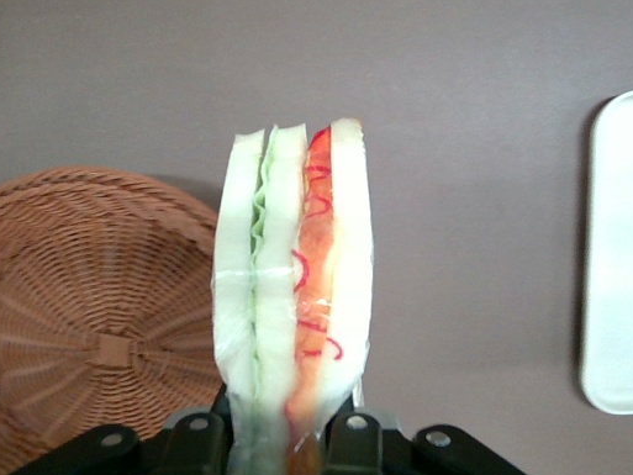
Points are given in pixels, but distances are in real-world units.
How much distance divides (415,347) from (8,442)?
0.340 m

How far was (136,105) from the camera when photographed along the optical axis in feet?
1.234

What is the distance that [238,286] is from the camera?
0.431 feet

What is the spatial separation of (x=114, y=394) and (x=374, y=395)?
215 mm

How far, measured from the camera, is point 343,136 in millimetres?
148

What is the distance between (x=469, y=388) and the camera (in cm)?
40.6

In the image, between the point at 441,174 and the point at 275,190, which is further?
the point at 441,174

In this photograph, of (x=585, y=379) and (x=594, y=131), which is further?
(x=585, y=379)

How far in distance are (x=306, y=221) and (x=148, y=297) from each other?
11.09 inches

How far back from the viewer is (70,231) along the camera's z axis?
0.375m

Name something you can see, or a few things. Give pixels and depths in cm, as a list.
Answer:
- wrapped sandwich [294,313]: 12.5 cm
- basket [79,325]: 38.4 cm

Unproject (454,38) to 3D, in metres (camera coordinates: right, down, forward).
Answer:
(0.107, -0.154, 0.366)

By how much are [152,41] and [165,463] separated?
348 millimetres

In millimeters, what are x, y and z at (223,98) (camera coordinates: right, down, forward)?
(-72, -109, 374)

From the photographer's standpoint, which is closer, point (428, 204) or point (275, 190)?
point (275, 190)

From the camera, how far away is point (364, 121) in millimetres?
376

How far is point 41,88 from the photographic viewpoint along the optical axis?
1.233ft

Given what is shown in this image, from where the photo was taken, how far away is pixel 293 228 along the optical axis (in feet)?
0.440
